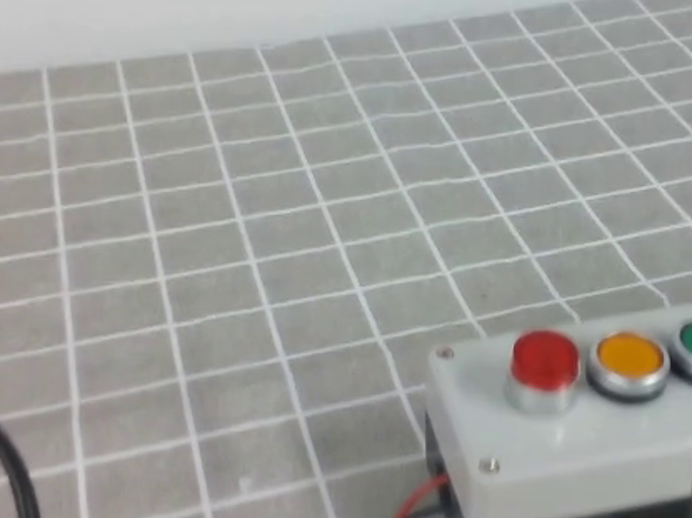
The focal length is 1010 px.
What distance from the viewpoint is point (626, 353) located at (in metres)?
0.368

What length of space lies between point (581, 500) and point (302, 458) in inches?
5.08

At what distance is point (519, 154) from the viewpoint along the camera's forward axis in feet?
1.982

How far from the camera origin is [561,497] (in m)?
0.351

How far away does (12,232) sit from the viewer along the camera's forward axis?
22.33 inches

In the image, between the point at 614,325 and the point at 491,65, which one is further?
the point at 491,65

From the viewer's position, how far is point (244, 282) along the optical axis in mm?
526

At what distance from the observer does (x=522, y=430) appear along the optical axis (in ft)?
1.165

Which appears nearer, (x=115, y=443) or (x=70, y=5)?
(x=115, y=443)

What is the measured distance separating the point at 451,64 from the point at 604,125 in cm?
12.2

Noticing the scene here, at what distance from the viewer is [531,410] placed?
0.358 metres

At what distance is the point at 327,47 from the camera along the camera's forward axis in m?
0.714

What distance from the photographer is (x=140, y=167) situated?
0.611 meters

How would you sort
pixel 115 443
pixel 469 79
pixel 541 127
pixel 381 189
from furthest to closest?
pixel 469 79, pixel 541 127, pixel 381 189, pixel 115 443

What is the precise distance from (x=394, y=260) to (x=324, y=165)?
9.9 cm

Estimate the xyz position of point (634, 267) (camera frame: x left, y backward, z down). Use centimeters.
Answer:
(-14.9, -51.9, 0.4)

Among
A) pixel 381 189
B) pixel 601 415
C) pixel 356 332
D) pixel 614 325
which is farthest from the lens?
pixel 381 189

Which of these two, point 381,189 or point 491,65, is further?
point 491,65

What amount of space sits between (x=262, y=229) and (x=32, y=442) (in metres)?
0.173

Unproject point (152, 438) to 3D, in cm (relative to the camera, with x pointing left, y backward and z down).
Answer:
(8.5, -44.7, 7.9)

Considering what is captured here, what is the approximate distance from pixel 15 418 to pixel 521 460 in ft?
0.780

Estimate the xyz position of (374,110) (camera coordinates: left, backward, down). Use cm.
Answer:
(-1.8, -64.7, -9.5)
